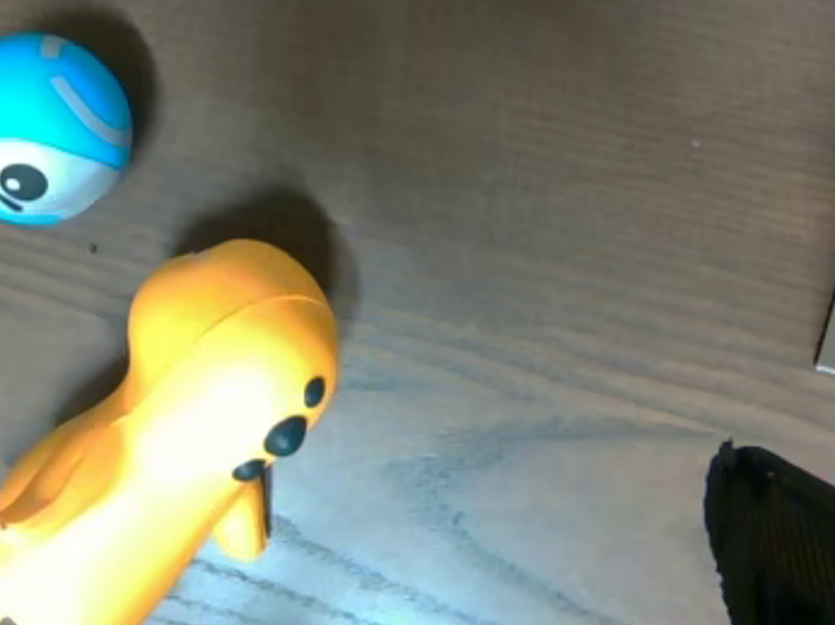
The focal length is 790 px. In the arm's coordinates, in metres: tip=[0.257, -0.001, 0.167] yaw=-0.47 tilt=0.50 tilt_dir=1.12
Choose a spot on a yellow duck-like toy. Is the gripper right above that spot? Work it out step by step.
Yellow duck-like toy: pixel (141, 483)
Where the gripper would land: (331, 349)
Offset right in the image ≈ -0.050 m
Offset up in the image ≈ -0.036 m
Image right, in the arm's axes = (cos(yaw), sin(yaw)) = (cos(-0.47), sin(-0.47)) = (0.892, -0.453)
Image up, in the arm's axes = (-sin(yaw), cos(yaw)) = (0.453, 0.892)
Move = offset right × image right + offset up × image up = -0.050 × (0.892, -0.453) + (-0.036) × (0.453, 0.892) = (-0.061, -0.009) m
Goal = tip + move = (0.257, -0.001) + (-0.061, -0.009) = (0.196, -0.010) m
Length of the move = √((-0.061)² + (-0.009)²) = 0.062 m
Lined up (within 0.02 m)? 0.062 ≥ 0.02, so no
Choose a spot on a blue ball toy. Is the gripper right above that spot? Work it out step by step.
Blue ball toy: pixel (27, 114)
Where the gripper would land: (331, 349)
Offset right in the image ≈ -0.086 m
Offset up in the image ≈ 0.064 m
Image right, in the arm's axes = (cos(yaw), sin(yaw)) = (cos(-0.47), sin(-0.47)) = (0.892, -0.453)
Image up, in the arm's axes = (-sin(yaw), cos(yaw)) = (0.453, 0.892)
Move = offset right × image right + offset up × image up = -0.086 × (0.892, -0.453) + 0.064 × (0.453, 0.892) = (-0.048, 0.096) m
Goal = tip + move = (0.257, -0.001) + (-0.048, 0.096) = (0.209, 0.095) m
Length of the move = √((-0.048)² + 0.096²) = 0.107 m
Lined up (within 0.02 m)? 0.107 ≥ 0.02, so no
